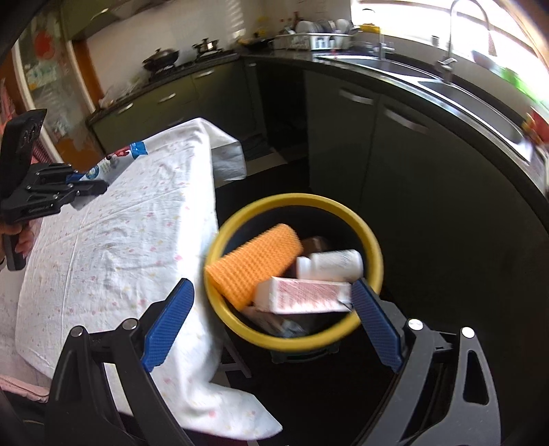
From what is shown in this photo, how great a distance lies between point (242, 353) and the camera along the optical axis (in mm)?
746

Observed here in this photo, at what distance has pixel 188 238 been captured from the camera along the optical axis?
0.26 metres

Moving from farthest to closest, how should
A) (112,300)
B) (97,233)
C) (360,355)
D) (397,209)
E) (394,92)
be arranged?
(360,355), (397,209), (394,92), (97,233), (112,300)

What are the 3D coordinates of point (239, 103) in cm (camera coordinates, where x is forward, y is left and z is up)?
(145.5, 25.5, 95.5)

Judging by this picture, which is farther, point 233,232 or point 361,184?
point 361,184

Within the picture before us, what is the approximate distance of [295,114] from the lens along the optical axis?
93.5 cm

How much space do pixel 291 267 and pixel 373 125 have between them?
0.48 meters

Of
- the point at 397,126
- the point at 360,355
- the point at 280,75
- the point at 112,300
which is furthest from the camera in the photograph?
the point at 280,75

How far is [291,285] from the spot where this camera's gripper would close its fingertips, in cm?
9.4

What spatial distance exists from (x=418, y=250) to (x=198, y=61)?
1827 millimetres

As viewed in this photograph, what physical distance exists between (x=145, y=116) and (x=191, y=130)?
4.088 ft

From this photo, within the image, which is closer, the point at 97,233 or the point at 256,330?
the point at 256,330

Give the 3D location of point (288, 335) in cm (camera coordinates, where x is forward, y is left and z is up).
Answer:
(22.1, -1.9, -12.9)

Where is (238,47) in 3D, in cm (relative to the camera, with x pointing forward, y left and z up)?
(133.0, 29.2, 154.0)

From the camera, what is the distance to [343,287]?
9.74 inches

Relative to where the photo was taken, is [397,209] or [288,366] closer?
[397,209]

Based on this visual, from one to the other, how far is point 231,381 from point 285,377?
0.22 meters

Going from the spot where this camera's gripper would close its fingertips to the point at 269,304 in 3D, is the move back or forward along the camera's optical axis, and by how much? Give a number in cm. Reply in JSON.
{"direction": "forward", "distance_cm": 7.5}

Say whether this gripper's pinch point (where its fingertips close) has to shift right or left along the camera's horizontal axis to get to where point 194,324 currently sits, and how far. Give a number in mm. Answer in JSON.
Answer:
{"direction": "left", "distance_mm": 88}

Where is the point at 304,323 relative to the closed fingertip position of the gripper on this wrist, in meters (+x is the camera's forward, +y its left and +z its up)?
(0.099, -0.037, -0.081)

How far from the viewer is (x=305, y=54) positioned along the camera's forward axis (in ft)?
2.46

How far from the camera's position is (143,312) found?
19.4cm

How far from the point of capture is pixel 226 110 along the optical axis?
1.46 metres

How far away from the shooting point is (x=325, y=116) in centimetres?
70.4

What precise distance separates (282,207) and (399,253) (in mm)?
509

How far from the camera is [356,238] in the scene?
0.944ft

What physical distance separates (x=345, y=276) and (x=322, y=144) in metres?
0.72
